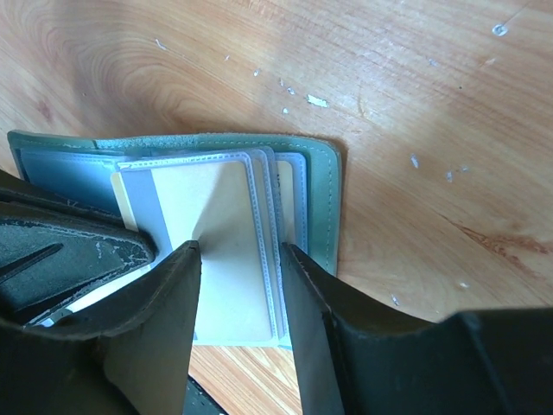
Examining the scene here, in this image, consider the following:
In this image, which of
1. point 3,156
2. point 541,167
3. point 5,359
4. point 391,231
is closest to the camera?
point 5,359

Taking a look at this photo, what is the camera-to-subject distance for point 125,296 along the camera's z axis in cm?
8.7

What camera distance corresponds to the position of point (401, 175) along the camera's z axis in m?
0.124

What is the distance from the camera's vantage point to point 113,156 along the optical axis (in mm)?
147

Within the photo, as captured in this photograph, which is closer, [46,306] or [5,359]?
[5,359]

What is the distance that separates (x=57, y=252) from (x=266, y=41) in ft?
0.376

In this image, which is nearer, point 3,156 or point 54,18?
point 54,18

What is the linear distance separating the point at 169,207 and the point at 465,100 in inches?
4.16

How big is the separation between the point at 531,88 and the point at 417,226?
0.050 metres

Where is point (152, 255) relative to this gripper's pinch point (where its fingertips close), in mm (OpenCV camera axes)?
(-38, 3, 1)

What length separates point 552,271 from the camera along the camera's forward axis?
0.112 metres

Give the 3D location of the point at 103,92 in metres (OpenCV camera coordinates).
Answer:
(-0.094, -0.062, 0.192)

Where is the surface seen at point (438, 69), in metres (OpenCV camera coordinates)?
(0.045, -0.039, 0.107)

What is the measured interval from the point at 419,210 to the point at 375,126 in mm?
31

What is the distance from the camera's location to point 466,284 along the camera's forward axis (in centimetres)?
12.6

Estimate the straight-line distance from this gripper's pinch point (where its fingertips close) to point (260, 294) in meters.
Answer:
0.024

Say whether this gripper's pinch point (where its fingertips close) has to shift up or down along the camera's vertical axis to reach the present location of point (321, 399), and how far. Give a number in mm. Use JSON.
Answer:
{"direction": "down", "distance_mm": 31}

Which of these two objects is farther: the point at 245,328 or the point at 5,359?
the point at 245,328

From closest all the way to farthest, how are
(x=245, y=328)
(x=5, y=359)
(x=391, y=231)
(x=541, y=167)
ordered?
(x=5, y=359) < (x=541, y=167) < (x=391, y=231) < (x=245, y=328)

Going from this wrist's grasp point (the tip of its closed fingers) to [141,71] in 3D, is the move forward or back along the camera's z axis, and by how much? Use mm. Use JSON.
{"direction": "forward", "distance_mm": 22}

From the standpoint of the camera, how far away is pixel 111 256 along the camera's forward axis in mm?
146

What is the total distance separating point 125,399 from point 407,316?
0.056 m

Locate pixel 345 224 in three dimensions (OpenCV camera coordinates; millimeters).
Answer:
(26, 6, 142)

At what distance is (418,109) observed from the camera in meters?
0.114

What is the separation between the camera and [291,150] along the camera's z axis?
0.457 feet

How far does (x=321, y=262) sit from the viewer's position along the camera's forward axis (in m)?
0.151

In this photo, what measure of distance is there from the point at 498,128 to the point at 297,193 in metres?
0.066
